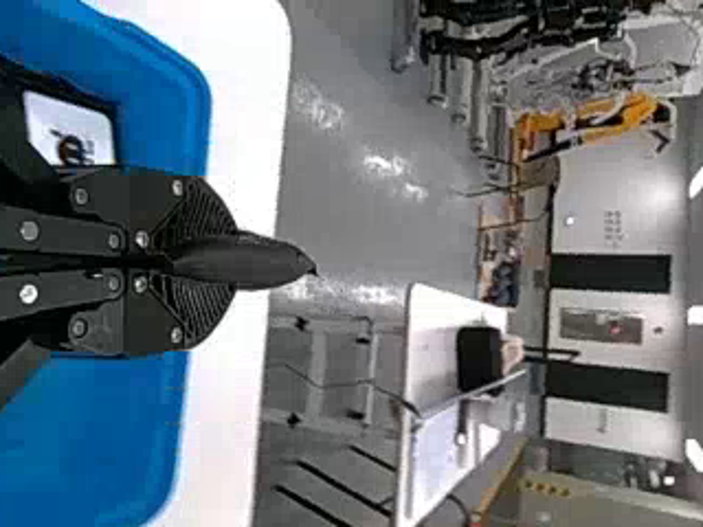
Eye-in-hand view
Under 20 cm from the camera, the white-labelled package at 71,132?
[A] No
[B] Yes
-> [A] No
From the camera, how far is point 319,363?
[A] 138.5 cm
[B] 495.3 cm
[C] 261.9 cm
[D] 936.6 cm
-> [A] 138.5 cm
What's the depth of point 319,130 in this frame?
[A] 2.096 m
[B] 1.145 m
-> [A] 2.096 m
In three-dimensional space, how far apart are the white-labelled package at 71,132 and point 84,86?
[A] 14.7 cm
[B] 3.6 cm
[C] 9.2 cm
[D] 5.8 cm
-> [B] 3.6 cm
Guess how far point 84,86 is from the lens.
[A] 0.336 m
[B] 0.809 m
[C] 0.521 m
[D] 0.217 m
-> [A] 0.336 m
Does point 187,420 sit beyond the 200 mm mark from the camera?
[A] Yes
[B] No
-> [A] Yes
